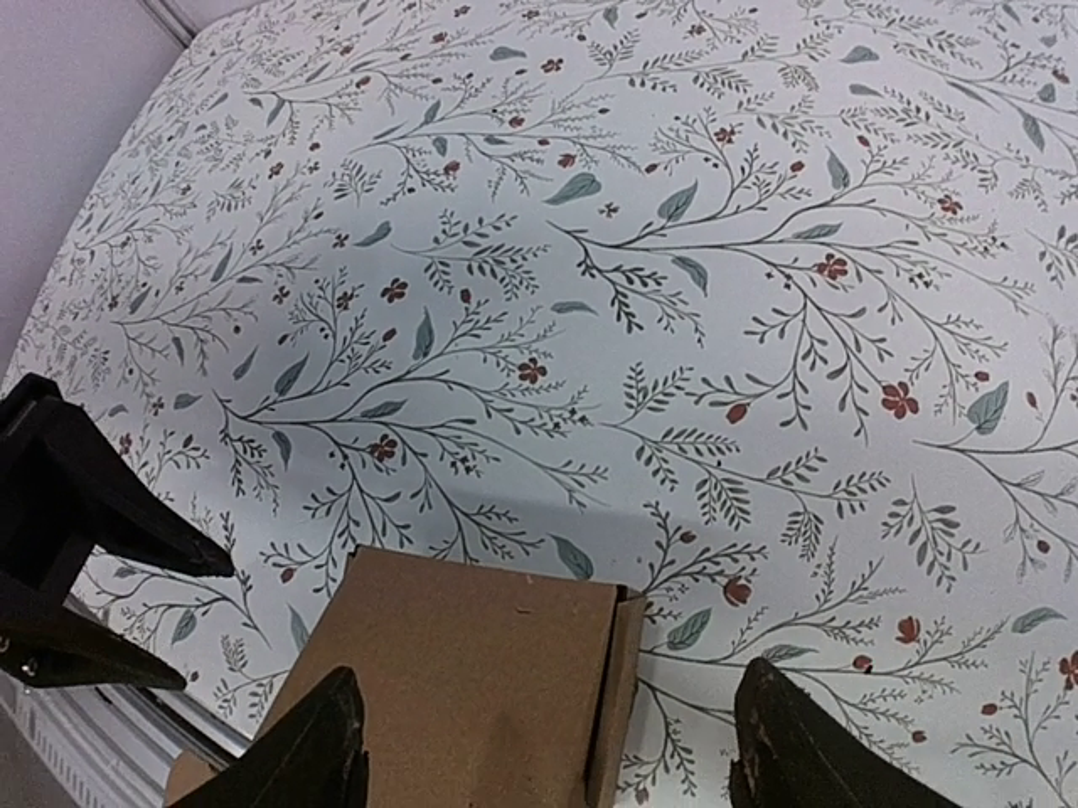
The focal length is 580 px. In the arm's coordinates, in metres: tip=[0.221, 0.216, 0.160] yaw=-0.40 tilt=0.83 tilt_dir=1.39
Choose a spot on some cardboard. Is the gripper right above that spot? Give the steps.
Cardboard: pixel (496, 674)
Spot straight below the gripper: (605, 660)
Offset right in the picture ~ -0.034 m
Offset up in the picture ~ -0.004 m
Picture right, in the arm's axes = (cos(yaw), sin(yaw)) = (cos(-0.40), sin(-0.40)) = (0.921, -0.389)
Picture up, in the arm's axes = (-sin(yaw), cos(yaw)) = (0.389, 0.921)
Move = offset right * picture right + offset up * picture up = -0.034 * (0.921, -0.389) + (-0.004) * (0.389, 0.921) = (-0.033, 0.010) m
Target = tip + move = (0.221, 0.216) + (-0.033, 0.010) = (0.188, 0.226) m
Length of the move = sqrt((-0.033)**2 + 0.010**2) = 0.034 m
Lined up (within 0.02 m)? 0.034 >= 0.02, so no
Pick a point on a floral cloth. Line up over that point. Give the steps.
Floral cloth: pixel (676, 298)
Spot straight below the gripper: (605, 660)
Offset right in the picture ~ 0.034 m
Offset up in the picture ~ 0.163 m
Picture right, in the arm's axes = (cos(yaw), sin(yaw)) = (cos(-0.40), sin(-0.40)) = (0.921, -0.389)
Picture up, in the arm's axes = (-sin(yaw), cos(yaw)) = (0.389, 0.921)
Move = offset right * picture right + offset up * picture up = 0.034 * (0.921, -0.389) + 0.163 * (0.389, 0.921) = (0.095, 0.137) m
Target = tip + move = (0.221, 0.216) + (0.095, 0.137) = (0.316, 0.353) m
Length of the move = sqrt(0.095**2 + 0.137**2) = 0.167 m
Lined up to begin with (within 0.02 m)? 0.167 >= 0.02, so no
